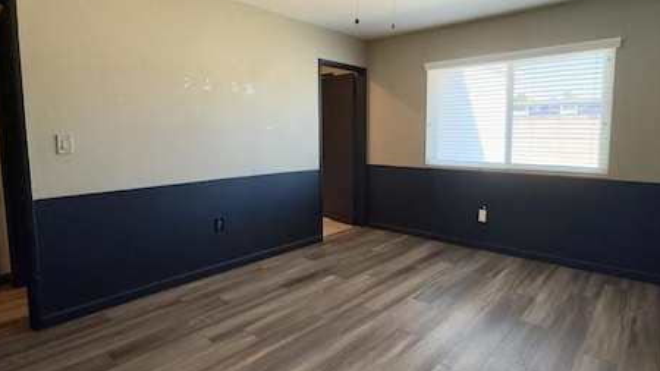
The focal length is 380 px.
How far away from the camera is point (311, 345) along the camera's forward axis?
7.92ft

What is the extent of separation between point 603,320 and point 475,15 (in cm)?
300

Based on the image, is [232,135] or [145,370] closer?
[145,370]

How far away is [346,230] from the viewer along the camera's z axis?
5.13 meters

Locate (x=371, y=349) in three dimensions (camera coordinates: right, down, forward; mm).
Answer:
(266, 993, 2333)

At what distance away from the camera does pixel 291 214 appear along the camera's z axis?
4295 millimetres

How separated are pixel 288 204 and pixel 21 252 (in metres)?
2.33

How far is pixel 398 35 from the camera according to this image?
15.2 ft

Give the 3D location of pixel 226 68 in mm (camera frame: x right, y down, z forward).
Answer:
(-938, -1095, 3556)

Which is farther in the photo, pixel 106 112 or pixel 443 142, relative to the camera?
pixel 443 142

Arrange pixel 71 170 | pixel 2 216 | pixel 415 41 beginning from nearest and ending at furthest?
pixel 71 170 → pixel 2 216 → pixel 415 41

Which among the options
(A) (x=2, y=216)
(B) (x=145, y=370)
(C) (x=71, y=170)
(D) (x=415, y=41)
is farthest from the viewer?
(D) (x=415, y=41)

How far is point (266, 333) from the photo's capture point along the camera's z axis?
2.58 metres

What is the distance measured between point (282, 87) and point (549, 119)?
2.72 metres

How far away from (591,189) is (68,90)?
433 centimetres

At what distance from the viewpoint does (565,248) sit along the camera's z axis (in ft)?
11.7

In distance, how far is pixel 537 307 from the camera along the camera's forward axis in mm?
2782

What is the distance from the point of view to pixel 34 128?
262 centimetres

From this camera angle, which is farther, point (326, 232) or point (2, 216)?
point (326, 232)

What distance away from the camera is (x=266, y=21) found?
12.5 ft

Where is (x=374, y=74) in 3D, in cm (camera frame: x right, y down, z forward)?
(61, -148, 491)

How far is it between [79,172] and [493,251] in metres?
3.84

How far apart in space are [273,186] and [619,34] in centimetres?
353
